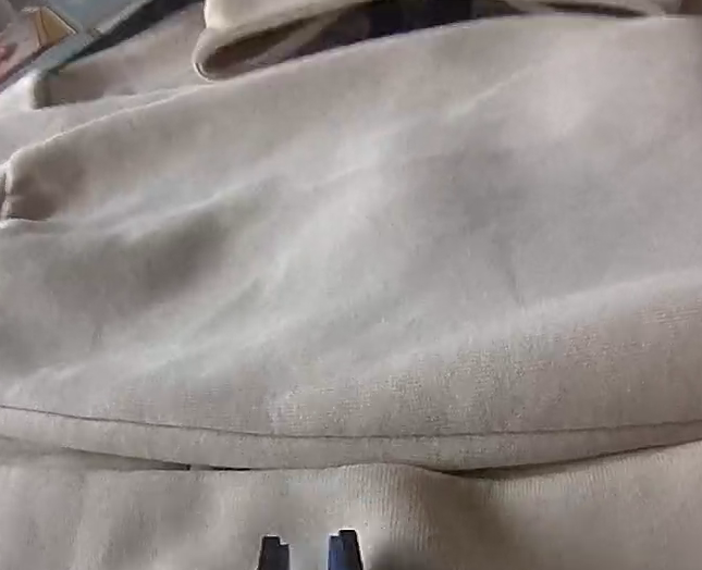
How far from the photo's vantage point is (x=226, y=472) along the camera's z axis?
0.143m

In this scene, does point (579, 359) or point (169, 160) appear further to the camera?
point (169, 160)

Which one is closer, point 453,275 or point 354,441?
point 354,441

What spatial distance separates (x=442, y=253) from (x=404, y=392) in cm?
4.4

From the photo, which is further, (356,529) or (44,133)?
(44,133)

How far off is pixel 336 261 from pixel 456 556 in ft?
0.283

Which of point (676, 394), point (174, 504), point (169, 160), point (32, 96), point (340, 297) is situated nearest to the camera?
point (676, 394)

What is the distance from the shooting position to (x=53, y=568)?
141 mm

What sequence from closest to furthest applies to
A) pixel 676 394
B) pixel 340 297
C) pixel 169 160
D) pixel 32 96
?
1. pixel 676 394
2. pixel 340 297
3. pixel 169 160
4. pixel 32 96

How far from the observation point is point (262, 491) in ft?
0.445

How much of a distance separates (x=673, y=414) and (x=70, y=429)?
0.465ft

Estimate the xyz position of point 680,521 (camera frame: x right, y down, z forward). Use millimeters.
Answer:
(64, 42, 110)

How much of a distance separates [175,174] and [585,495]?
0.574 feet

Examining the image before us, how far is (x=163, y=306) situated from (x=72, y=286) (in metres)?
0.035

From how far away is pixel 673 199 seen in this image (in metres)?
0.157

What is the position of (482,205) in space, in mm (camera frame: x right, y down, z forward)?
(35, -22, 174)

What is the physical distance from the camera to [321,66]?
23.0 centimetres

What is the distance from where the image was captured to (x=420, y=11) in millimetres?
249

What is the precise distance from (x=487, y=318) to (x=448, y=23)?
14.8 centimetres

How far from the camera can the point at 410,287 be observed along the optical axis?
0.162 metres

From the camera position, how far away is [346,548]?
109mm

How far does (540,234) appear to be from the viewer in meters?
0.162

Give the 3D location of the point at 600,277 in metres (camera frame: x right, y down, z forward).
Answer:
(0.057, -0.003, 0.145)
